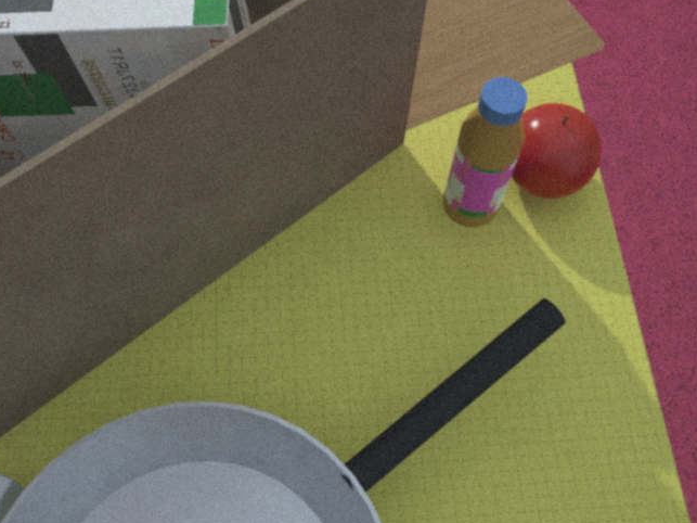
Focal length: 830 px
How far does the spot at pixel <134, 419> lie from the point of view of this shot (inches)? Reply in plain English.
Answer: From where the picture was taken, the spot at pixel <134, 419> is about 20.3 inches away.
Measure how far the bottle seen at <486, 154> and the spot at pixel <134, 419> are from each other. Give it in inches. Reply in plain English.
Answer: Taking depth into account, the bottle seen at <486, 154> and the spot at pixel <134, 419> are 11.3 inches apart.
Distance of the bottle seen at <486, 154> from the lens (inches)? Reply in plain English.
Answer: Seen from the camera, the bottle seen at <486, 154> lies at a depth of 22.1 inches.
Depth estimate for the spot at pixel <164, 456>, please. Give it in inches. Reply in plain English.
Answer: The camera is separated from the spot at pixel <164, 456> by 21.2 inches.
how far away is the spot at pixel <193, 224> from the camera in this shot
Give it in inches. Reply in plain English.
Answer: The camera is separated from the spot at pixel <193, 224> by 21.0 inches.
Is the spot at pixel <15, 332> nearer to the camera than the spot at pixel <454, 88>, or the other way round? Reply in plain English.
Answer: The nearer to the camera, of the spot at pixel <454, 88> and the spot at pixel <15, 332>, is the spot at pixel <15, 332>.
